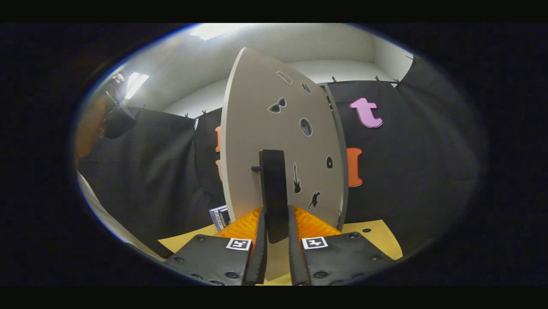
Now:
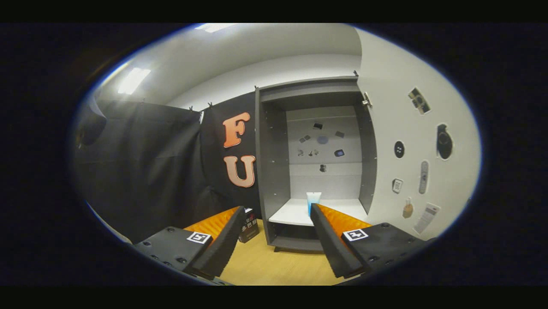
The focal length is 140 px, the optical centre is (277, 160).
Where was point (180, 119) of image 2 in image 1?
[176, 125]
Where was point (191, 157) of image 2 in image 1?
[186, 161]
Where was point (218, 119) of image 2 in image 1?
[211, 126]
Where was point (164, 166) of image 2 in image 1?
[161, 168]
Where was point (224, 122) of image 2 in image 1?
[216, 129]
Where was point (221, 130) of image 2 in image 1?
[213, 136]
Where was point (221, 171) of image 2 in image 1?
[213, 173]
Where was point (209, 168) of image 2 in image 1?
[202, 171]
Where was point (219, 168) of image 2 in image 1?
[212, 170]
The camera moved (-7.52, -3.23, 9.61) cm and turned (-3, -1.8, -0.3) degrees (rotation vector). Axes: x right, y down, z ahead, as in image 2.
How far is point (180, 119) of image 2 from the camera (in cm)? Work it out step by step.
Same point in image 1: (176, 125)
Lens distortion: too large to triangulate
Depth: about 105.6 cm
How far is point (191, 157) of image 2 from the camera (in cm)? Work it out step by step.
Same point in image 1: (186, 161)
Lens distortion: too large to triangulate
Depth: about 113.8 cm
